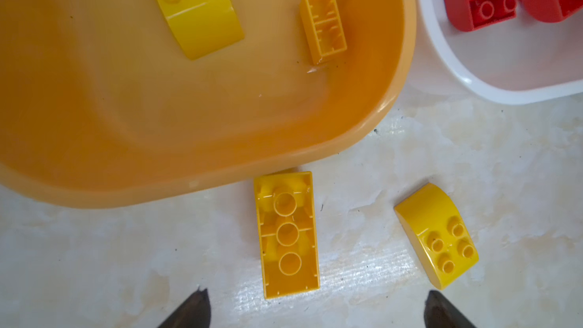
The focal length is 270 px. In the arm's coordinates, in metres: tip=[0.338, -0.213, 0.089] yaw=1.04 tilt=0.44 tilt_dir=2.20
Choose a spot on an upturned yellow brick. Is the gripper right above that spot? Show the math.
Upturned yellow brick: at (288, 236)
Going straight down, the gripper lands at: (296, 241)
Offset right in the picture ~ -0.004 m
Offset up in the picture ~ 0.003 m
Picture right, in the arm's axes = (cos(yaw), sin(yaw)) = (cos(1.04), sin(1.04)) = (0.506, 0.862)
Picture up, in the arm's axes = (-sin(yaw), cos(yaw)) = (-0.862, 0.506)
Move = offset right * picture right + offset up * picture up = -0.004 * (0.506, 0.862) + 0.003 * (-0.862, 0.506) = (-0.005, -0.002) m
Target = tip + move = (0.338, -0.213) + (-0.005, -0.002) = (0.333, -0.215) m
Length of the move = sqrt((-0.005)**2 + (-0.002)**2) = 0.005 m
Lined up (within 0.02 m)? 0.005 < 0.02, so yes
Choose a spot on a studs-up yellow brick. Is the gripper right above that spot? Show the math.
Studs-up yellow brick: at (437, 236)
Going straight down, the gripper lands at: (296, 241)
Offset right in the picture ~ 0.089 m
Offset up in the picture ~ -0.003 m
Picture right, in the arm's axes = (cos(yaw), sin(yaw)) = (cos(1.04), sin(1.04)) = (0.506, 0.862)
Picture up, in the arm's axes = (-sin(yaw), cos(yaw)) = (-0.862, 0.506)
Move = offset right * picture right + offset up * picture up = 0.089 * (0.506, 0.862) + (-0.003) * (-0.862, 0.506) = (0.048, 0.075) m
Target = tip + move = (0.338, -0.213) + (0.048, 0.075) = (0.386, -0.138) m
Length of the move = sqrt(0.048**2 + 0.075**2) = 0.089 m
Lined up (within 0.02 m)? 0.089 >= 0.02, so no
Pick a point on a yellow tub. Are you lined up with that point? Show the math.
Yellow tub: at (149, 149)
Going straight down, the gripper lands at: (296, 241)
Offset right in the picture ~ -0.078 m
Offset up in the picture ~ 0.049 m
Picture right, in the arm's axes = (cos(yaw), sin(yaw)) = (cos(1.04), sin(1.04)) = (0.506, 0.862)
Picture up, in the arm's axes = (-sin(yaw), cos(yaw)) = (-0.862, 0.506)
Move = offset right * picture right + offset up * picture up = -0.078 * (0.506, 0.862) + 0.049 * (-0.862, 0.506) = (-0.082, -0.042) m
Target = tip + move = (0.338, -0.213) + (-0.082, -0.042) = (0.256, -0.255) m
Length of the move = sqrt((-0.082)**2 + (-0.042)**2) = 0.092 m
Lined up (within 0.02 m)? 0.092 >= 0.02, so no
